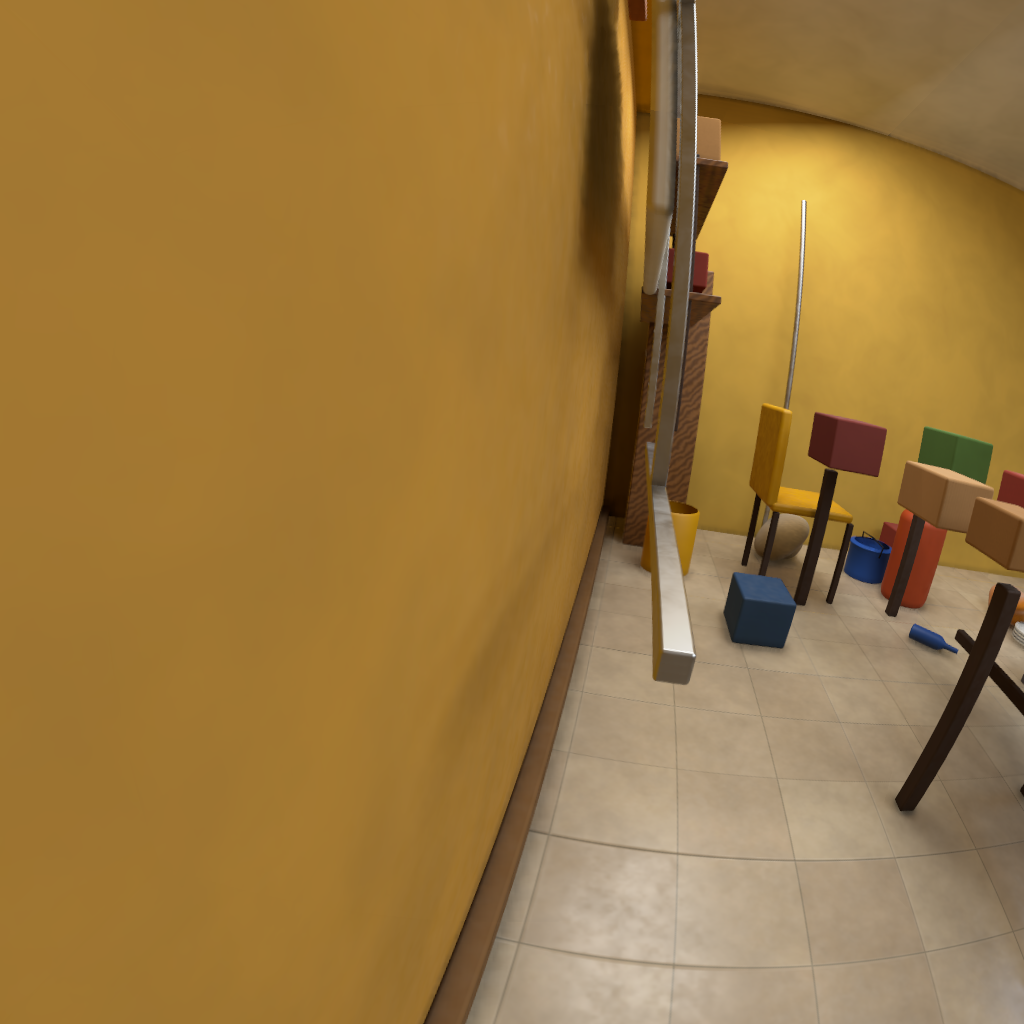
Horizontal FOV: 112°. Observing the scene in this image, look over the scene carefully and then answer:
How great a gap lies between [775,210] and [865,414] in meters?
1.563

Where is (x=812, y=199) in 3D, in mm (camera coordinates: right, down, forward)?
(2092, -2175, 2763)

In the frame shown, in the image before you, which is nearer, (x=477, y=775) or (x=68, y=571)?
(x=68, y=571)

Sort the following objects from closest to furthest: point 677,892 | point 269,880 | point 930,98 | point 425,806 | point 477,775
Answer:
point 269,880 < point 425,806 < point 477,775 < point 677,892 < point 930,98

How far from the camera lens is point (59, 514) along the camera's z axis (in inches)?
3.94

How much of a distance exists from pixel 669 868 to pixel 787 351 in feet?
10.668

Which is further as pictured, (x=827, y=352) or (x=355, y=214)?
(x=827, y=352)

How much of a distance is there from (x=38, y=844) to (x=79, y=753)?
34mm

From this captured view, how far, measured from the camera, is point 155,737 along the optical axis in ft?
0.450

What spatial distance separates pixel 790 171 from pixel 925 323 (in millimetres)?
1455

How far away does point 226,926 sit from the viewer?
0.534ft

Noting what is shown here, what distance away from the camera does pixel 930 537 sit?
2280 millimetres

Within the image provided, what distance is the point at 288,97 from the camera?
14.2 centimetres

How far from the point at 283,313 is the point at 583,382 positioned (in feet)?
3.855

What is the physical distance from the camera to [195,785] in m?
0.156

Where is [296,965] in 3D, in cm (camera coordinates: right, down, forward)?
(-13.4, 28.2, 21.9)

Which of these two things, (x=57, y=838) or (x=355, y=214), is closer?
(x=57, y=838)

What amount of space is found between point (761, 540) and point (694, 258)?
6.611 ft

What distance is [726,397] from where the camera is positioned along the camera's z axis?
3.316 meters

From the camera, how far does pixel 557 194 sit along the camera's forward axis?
651 mm

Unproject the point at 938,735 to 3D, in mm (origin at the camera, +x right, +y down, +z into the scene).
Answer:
(1169, 613, 1002)

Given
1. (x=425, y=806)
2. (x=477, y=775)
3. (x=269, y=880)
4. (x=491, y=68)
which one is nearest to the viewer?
(x=269, y=880)

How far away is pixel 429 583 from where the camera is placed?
15.60 inches
